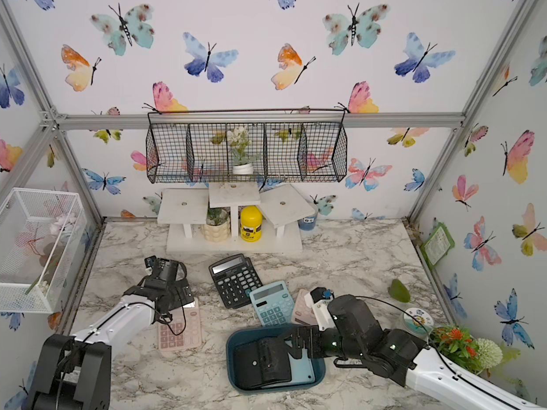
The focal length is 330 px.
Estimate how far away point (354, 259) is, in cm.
112.0
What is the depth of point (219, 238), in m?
1.130
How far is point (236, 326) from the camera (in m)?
0.963
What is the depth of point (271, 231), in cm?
116.7
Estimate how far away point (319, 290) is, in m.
0.723
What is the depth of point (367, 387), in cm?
85.4
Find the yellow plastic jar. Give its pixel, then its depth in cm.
(251, 217), 107.2 cm
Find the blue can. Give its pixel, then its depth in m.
(308, 223), 1.169 m
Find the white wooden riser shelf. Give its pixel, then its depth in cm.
(185, 212), 104.2 cm
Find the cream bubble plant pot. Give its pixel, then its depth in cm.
(217, 228), 109.3 cm
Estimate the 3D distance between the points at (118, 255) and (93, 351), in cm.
72.2
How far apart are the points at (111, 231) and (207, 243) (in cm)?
36.3
